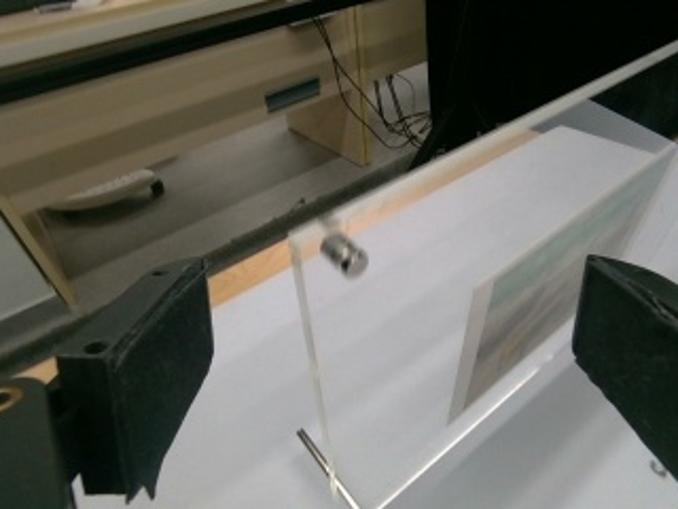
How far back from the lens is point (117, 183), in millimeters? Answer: It's 1702 millimeters away.
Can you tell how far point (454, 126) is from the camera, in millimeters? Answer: The camera is 1413 millimeters from point (454, 126).
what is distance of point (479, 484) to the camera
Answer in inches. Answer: Point (479, 484) sits about 11.4 inches away.
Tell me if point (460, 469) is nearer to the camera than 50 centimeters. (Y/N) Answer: Y.
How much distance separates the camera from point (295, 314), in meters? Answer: Around 0.422 meters.
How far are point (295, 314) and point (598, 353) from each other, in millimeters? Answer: approx 344 millimeters
